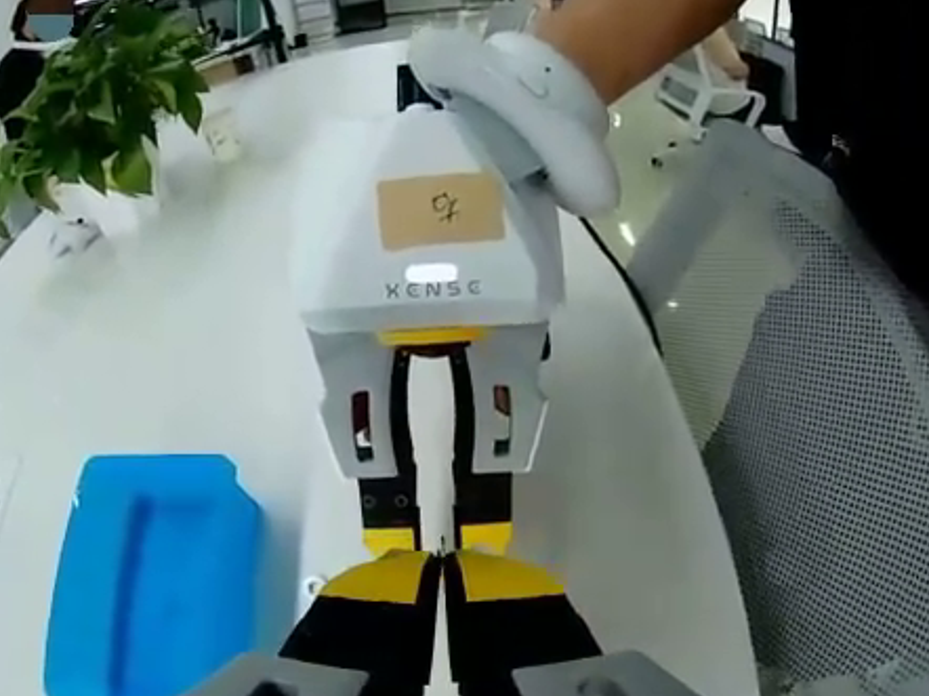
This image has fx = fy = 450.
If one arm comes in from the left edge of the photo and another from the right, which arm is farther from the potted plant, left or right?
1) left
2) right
2
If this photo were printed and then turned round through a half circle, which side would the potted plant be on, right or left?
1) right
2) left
1
